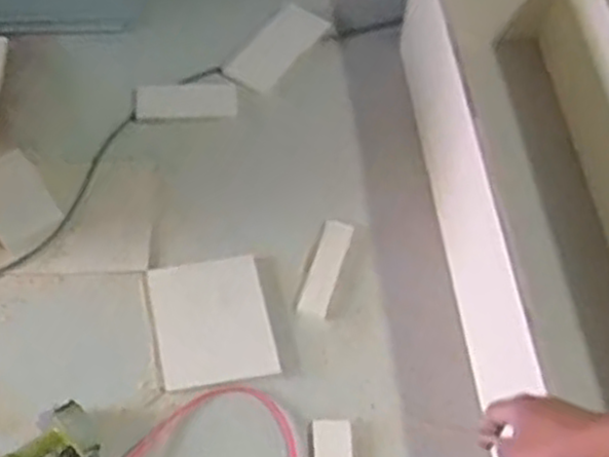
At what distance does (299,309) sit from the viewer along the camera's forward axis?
5.827ft

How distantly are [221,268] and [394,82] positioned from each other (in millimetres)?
622

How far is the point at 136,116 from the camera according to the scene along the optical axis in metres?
2.13

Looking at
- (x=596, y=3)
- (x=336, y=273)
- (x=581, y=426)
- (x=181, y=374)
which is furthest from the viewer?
(x=596, y=3)

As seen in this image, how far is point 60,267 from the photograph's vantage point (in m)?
1.81

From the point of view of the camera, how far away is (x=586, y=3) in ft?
6.78

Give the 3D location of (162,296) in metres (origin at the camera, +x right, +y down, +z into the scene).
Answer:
(-0.314, 0.149, 1.743)

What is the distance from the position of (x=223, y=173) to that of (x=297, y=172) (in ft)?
0.63

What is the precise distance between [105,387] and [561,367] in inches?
38.32

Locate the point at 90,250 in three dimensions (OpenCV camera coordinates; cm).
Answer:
(-50.7, 4.9, 185.8)

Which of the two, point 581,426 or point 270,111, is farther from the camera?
point 270,111

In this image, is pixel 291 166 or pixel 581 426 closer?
pixel 581 426

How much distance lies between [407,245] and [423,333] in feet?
0.71

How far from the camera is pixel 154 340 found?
1.68 metres

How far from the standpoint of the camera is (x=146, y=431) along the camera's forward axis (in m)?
1.56

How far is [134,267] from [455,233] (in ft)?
2.42

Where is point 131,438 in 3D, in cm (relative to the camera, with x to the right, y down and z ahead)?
(-34.4, 41.8, 153.6)

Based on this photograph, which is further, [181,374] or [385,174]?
[385,174]

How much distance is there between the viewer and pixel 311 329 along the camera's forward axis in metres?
1.76

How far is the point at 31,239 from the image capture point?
1.86 meters

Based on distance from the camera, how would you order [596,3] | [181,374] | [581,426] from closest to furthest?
[581,426], [181,374], [596,3]

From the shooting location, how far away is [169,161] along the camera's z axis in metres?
2.08

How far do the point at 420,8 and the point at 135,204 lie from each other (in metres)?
0.81
